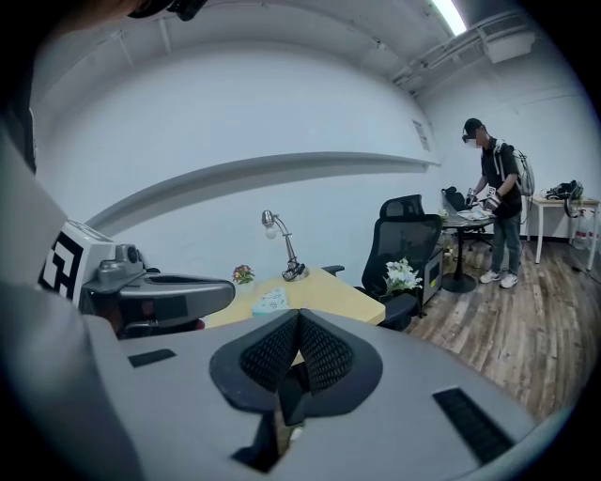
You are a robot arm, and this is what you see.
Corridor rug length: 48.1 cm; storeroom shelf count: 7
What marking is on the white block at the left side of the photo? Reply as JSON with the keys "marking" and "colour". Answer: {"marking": "square fiducial-style pattern", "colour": "black"}
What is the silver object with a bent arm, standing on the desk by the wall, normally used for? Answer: Lighting up a desk
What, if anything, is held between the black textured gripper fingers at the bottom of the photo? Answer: The gripper fingers don't appear to be holding anything.
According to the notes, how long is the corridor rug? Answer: The corridor rug is 48.1 cm long.
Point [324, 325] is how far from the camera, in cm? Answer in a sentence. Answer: From the lens, point [324, 325] is about 8.1 centimetres away.
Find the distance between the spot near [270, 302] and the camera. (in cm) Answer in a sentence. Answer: Measured from the camera, the spot near [270, 302] is 47.2 centimetres away.
